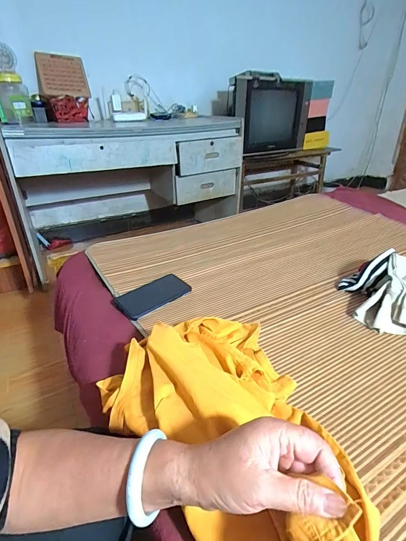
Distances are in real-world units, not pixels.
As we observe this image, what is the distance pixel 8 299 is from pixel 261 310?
4.362ft

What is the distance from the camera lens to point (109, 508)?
0.901 ft

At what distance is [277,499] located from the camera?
22.1 centimetres

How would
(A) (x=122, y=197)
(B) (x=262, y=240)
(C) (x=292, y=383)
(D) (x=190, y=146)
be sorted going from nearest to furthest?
(C) (x=292, y=383), (B) (x=262, y=240), (D) (x=190, y=146), (A) (x=122, y=197)

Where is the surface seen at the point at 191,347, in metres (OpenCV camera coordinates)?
(-0.019, 0.123, 0.481)

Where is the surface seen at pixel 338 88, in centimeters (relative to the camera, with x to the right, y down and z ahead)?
(98.3, -131.5, 217.1)

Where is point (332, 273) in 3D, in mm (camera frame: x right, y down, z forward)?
(327, 7, 759)

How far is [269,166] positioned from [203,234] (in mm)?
1339

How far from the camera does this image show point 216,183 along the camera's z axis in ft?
5.447

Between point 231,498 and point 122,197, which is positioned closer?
point 231,498

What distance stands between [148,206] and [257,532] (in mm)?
1979

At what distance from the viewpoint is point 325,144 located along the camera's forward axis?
211.7cm

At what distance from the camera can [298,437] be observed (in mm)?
251

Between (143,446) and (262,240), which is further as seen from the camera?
(262,240)

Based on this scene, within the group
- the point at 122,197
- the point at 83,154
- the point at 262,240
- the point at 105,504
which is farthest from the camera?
the point at 122,197

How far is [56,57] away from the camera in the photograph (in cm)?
153.2

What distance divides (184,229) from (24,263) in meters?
0.928

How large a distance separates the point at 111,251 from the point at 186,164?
2.717 ft

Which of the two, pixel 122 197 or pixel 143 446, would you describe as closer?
pixel 143 446

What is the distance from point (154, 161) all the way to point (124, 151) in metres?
0.141

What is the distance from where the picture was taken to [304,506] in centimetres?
22.1

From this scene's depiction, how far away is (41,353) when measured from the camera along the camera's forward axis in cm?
114.3

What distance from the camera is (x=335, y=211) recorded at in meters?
1.084
